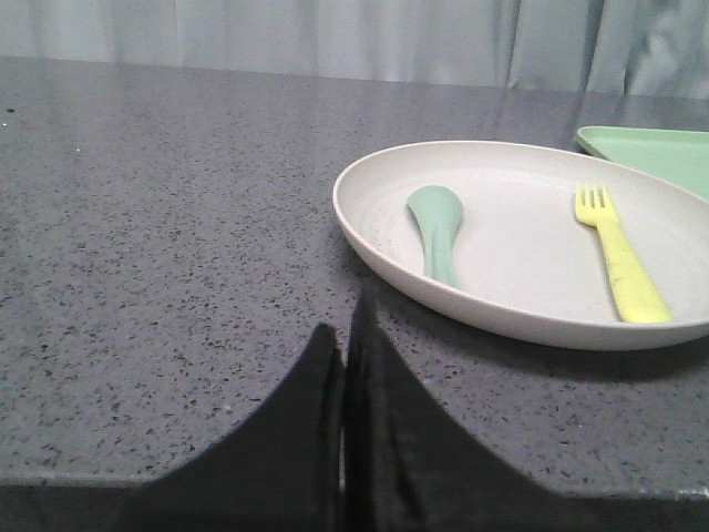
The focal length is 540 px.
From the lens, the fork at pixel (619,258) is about 30 cm away.
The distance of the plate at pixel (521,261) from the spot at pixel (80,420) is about 23 cm.
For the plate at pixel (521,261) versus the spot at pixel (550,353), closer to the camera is the spot at pixel (550,353).
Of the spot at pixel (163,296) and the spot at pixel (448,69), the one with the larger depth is the spot at pixel (448,69).
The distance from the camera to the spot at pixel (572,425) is 20 cm.
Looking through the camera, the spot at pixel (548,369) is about 23 cm away.
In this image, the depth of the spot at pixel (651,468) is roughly 18 cm.
